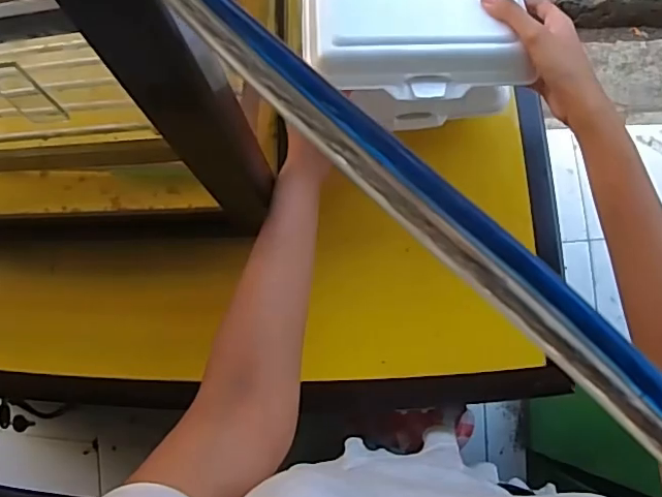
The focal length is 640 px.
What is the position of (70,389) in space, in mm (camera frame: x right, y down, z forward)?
(-307, 174, 702)

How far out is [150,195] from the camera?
23.01 inches

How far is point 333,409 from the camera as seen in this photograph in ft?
2.448

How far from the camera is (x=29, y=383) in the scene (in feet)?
2.242

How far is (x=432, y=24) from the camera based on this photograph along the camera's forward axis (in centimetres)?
46.2

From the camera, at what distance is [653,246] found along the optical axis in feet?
1.371

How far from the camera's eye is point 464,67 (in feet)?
1.530

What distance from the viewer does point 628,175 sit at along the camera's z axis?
42.6 cm

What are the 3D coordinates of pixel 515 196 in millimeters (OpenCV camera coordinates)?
(175, -47, 588)

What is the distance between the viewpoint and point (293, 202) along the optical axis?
0.507 m

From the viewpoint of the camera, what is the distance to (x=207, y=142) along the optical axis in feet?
1.345
